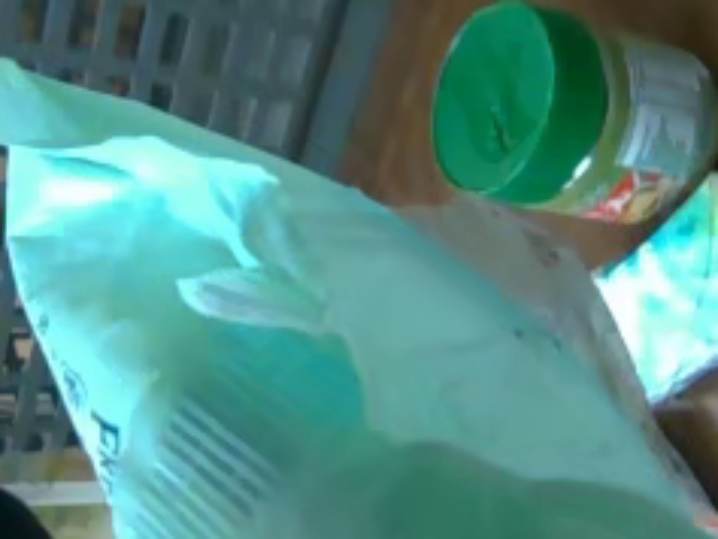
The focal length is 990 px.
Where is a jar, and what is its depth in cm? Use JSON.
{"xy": [574, 113], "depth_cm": 30.8}
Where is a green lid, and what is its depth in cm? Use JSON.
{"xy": [519, 83], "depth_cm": 31.8}
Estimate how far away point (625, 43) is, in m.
0.325
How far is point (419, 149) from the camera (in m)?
0.514
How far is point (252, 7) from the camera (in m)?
0.498
